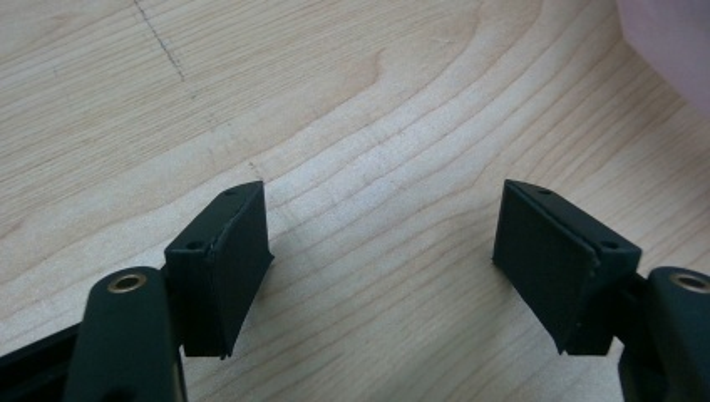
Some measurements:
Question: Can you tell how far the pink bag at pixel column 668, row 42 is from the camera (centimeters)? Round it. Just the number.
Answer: 14

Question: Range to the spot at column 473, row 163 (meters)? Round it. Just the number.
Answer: 0.12

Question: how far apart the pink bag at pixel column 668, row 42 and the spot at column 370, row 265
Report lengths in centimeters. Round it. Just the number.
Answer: 14

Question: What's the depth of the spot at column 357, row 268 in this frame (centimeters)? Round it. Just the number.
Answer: 11

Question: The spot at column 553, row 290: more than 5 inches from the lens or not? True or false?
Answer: False

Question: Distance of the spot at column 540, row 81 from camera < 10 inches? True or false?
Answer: True

